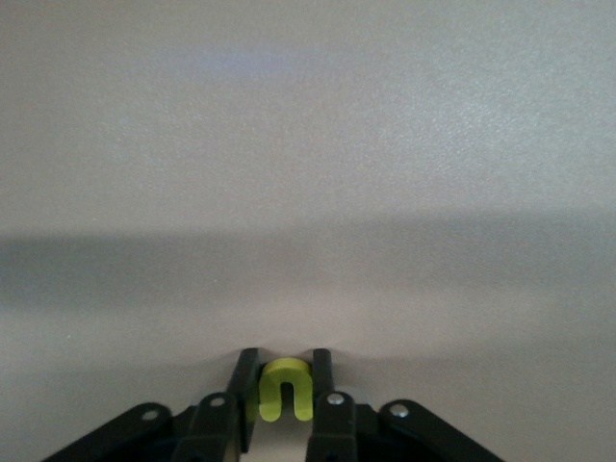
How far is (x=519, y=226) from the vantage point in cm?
14.7

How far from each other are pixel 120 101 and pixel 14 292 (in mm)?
88

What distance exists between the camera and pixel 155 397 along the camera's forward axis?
154 mm

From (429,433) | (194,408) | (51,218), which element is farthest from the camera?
(51,218)

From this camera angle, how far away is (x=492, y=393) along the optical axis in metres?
0.155

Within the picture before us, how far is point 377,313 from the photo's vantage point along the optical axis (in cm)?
15.1

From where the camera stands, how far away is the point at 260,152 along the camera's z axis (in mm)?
143

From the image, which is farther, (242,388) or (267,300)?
(267,300)

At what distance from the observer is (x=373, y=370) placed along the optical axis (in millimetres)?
153

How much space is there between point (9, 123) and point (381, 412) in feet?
0.553

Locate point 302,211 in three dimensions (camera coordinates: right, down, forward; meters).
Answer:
(-0.003, -0.008, 0.146)

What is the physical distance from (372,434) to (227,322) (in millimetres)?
71

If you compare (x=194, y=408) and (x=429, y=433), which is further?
(x=194, y=408)

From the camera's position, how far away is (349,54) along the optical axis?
139 millimetres

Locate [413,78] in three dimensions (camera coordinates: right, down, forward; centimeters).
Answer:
(3.9, -5.8, 14.0)

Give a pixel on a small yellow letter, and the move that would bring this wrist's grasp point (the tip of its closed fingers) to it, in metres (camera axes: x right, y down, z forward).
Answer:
[270, 390], offset (-0.005, 0.003, -0.016)

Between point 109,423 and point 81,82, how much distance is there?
0.120 m

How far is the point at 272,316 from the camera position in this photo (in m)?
0.150
